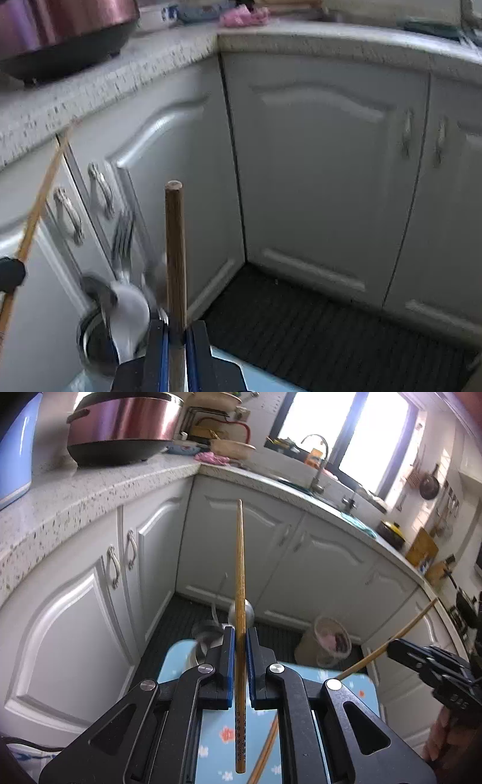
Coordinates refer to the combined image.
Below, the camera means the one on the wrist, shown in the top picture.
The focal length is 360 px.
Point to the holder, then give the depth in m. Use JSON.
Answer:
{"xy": [102, 340], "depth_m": 0.283}

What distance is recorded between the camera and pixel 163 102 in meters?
0.652

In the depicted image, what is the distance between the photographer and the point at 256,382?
0.356m

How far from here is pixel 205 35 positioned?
2.316 feet

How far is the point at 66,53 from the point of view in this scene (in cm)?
53.3

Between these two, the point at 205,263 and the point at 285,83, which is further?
the point at 205,263

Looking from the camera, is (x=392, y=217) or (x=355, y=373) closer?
(x=392, y=217)

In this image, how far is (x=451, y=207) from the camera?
67.5cm

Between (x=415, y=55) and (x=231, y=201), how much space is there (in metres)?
0.608

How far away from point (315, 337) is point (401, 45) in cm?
77.8

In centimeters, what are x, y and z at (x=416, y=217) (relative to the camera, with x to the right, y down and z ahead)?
(40.2, 3.7, 74.1)

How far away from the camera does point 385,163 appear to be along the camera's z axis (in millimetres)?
719

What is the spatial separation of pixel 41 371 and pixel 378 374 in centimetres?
82.2

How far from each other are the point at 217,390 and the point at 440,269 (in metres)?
0.859

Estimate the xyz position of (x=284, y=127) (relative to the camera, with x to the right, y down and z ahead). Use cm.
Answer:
(10.1, -15.7, 80.7)

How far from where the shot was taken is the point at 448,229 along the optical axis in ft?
2.308

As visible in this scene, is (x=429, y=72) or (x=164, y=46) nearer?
(x=429, y=72)

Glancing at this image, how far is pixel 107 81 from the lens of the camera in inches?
19.60
